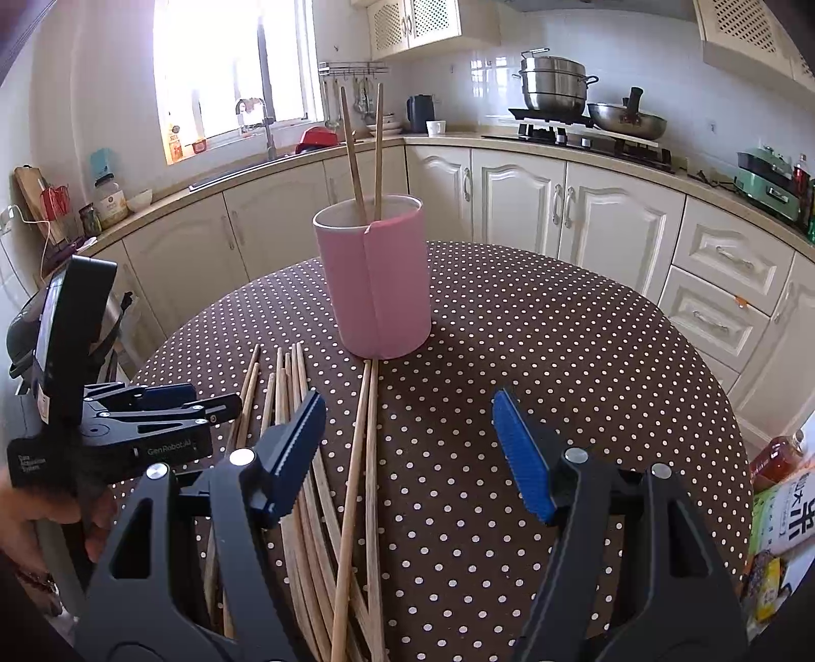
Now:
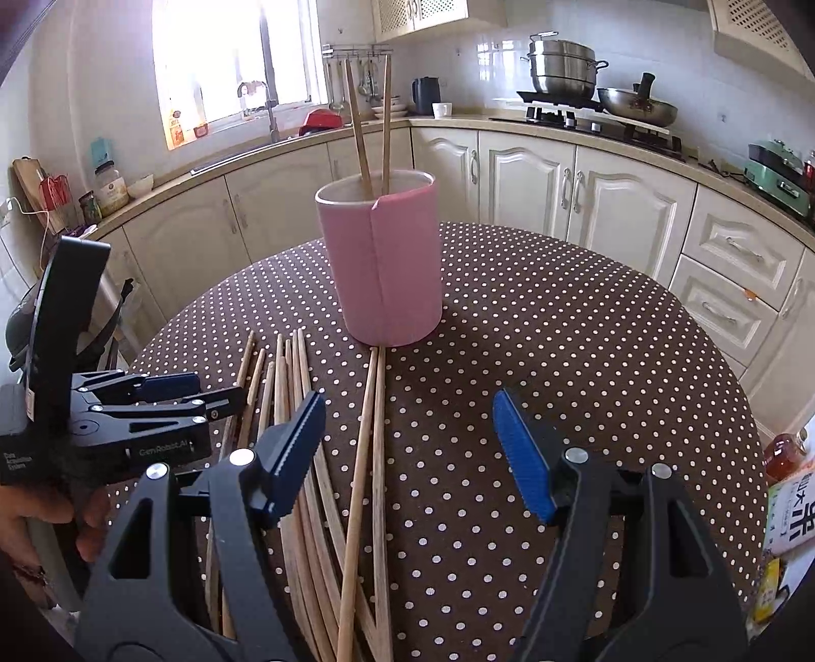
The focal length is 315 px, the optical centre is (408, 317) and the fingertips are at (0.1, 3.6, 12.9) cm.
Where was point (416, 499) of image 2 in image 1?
[406, 496]
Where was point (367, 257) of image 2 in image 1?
[360, 277]
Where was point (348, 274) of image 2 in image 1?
[343, 293]
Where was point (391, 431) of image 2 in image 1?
[383, 435]
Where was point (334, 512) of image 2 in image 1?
[330, 509]
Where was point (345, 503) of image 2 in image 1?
[341, 500]
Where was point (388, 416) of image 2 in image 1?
[380, 422]
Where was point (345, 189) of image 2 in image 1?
[340, 213]
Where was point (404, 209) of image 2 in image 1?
[394, 233]
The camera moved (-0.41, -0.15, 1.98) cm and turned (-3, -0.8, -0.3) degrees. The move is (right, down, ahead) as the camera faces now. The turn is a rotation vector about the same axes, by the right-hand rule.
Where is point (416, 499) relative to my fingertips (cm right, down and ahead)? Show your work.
In image 1: (406, 496)
Lens distortion: large, but it mostly cancels out here
Corrected for the turn = (406, 496) rotated by (3, 0.8, 0.3) degrees = (410, 475)
Shift in y = 475 - 499 = -24 px
Pixels from centre = 475 - 317 = 158 px
Depth = (focal length * move down - pixels from centre * move ahead) / shift = (315 * (-0.15) - 158 * 1.98) / (-24) = (-47.25 - 312.84) / (-24) = -360.09 / (-24) = 15.0 cm
Right of the camera ≈ 0.5 cm
Down from the camera ≈ 9.9 cm
From the fingertips = (right, down, depth) - fingertips = (0.5, 9.9, 15.0) - (0.1, 3.6, 12.9) = (0.4, 6.3, 2.1) cm
Between the fingers? no
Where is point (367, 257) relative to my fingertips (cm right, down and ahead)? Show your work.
In image 1: (360, 277)
Lens distortion: small
Corrected for the turn = (360, 277) rotated by (3, 0.8, 0.3) degrees = (364, 260)
Shift in x = 364 - 367 = -3 px, too small to triangulate
Depth by eye ≈ 20.3 cm
Right of the camera = (x - centre x) * depth / focal length = (367 - 408) * 20.3 / 315 = -2.6 cm
Down from the camera = (y - centre y) * depth / focal length = (257 - 317) * 20.3 / 315 = -3.9 cm
From the fingertips = (right, down, depth) - fingertips = (-2.6, -3.9, 20.3) - (0.1, 3.6, 12.9) = (-2.7, -7.5, 7.4) cm
Between the fingers? no
